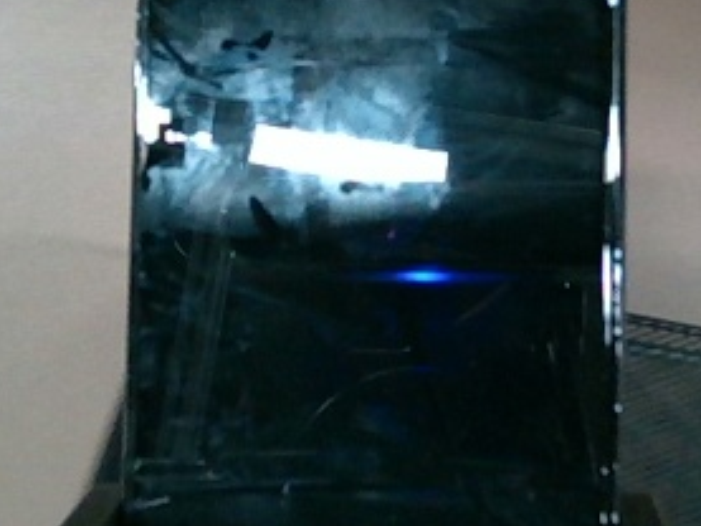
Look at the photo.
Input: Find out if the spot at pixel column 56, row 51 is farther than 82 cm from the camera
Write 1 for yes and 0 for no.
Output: 0
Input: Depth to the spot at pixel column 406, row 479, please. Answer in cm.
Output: 15.0 cm.
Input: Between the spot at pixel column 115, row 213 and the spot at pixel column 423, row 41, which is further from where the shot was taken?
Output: The spot at pixel column 115, row 213.
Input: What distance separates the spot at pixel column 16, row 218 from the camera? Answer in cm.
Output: 33.5 cm.
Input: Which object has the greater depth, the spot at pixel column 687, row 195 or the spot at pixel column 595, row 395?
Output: The spot at pixel column 687, row 195.
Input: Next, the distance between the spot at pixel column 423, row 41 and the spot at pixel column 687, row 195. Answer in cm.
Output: 22.7 cm.
